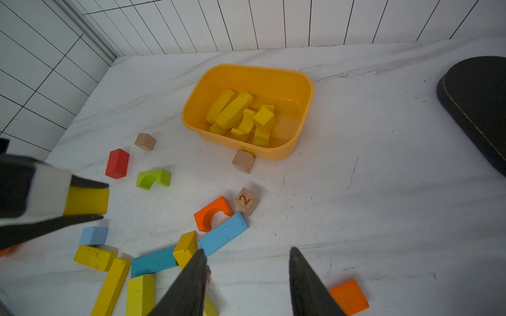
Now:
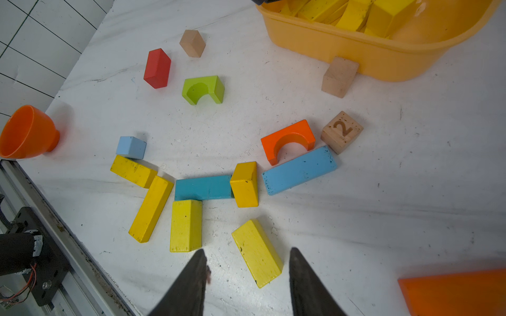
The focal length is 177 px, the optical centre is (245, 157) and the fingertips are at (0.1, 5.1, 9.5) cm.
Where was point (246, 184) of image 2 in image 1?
[185, 253]
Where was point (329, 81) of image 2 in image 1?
[236, 166]
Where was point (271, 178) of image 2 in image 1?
[204, 243]
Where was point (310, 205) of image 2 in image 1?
[234, 259]
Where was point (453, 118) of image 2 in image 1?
[311, 181]
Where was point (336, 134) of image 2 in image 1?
[241, 205]
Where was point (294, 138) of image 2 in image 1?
[217, 209]
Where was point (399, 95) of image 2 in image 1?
[282, 168]
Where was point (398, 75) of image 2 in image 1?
[275, 158]
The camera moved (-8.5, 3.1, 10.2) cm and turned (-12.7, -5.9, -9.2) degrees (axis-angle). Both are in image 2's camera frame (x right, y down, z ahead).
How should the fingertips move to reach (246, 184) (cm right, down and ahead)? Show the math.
Same point in image 1: (185, 253)
Lens distortion: small
Without the rotation = (185, 253) rotated by (12.7, 5.9, 9.2) degrees = (199, 197)
Disparity in x = 199 − 246 = -47 px
Pixels from centre = 199 − 245 = -46 px
Depth = (focal length × move right − pixels from centre × move ahead) / disparity = (177 × (-8.5) − (-46) × 10.2) / (-47) = (-1504.5 − (-469.2)) / (-47) = -1035.3 / (-47) = 22.0 cm
Right of the camera ≈ 0.1 cm
Down from the camera ≈ 3.1 cm
Offset = (right, down, depth) − fingertips = (0.1, 3.1, 22.0) − (0.1, 5.1, 9.5) = (0.0, -2.0, 12.5) cm
Between the fingers? no
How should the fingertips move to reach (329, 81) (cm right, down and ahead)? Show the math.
Same point in image 1: (236, 166)
Lens distortion: small
Without the rotation = (236, 166) rotated by (12.7, 5.9, 9.2) degrees = (256, 126)
Disparity in x = 256 − 329 = -73 px
Pixels from centre = 256 − 245 = 11 px
Depth = (focal length × move right − pixels from centre × move ahead) / disparity = (177 × (-8.5) − 11 × 10.2) / (-73) = (-1504.5 − 112.2) / (-73) = -1616.7 / (-73) = 22.1 cm
Right of the camera ≈ 10.5 cm
Down from the camera ≈ -8.8 cm
Offset = (right, down, depth) − fingertips = (10.5, -8.8, 22.1) − (0.1, 5.1, 9.5) = (10.4, -13.9, 12.6) cm
Between the fingers? no
